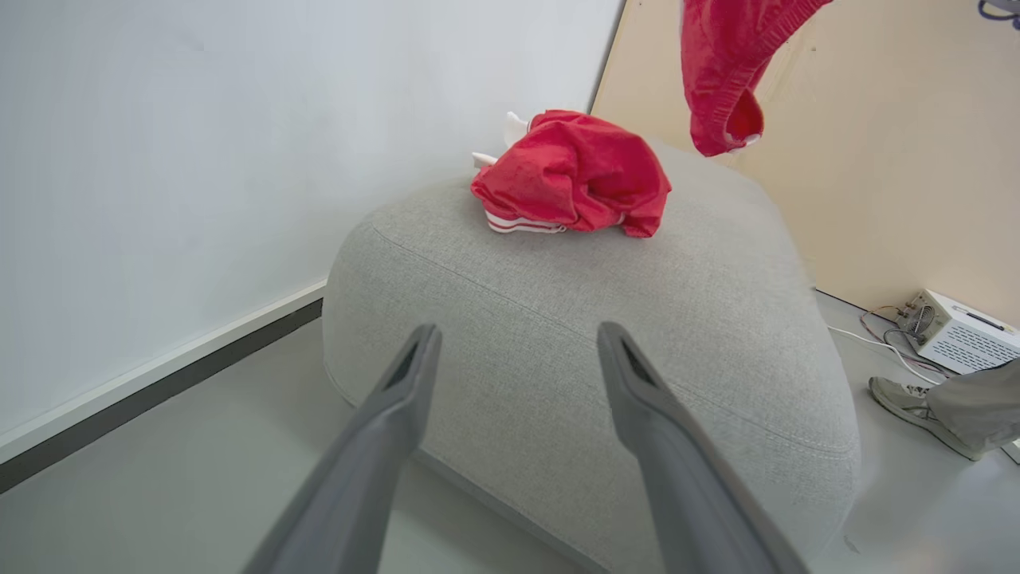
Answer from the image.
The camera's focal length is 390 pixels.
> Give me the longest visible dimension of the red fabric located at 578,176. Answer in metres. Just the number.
0.174
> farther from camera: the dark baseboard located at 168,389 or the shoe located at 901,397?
shoe
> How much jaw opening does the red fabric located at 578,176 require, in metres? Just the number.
0.108
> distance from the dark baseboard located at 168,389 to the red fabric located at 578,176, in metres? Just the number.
0.613
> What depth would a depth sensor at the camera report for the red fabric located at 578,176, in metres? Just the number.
0.372
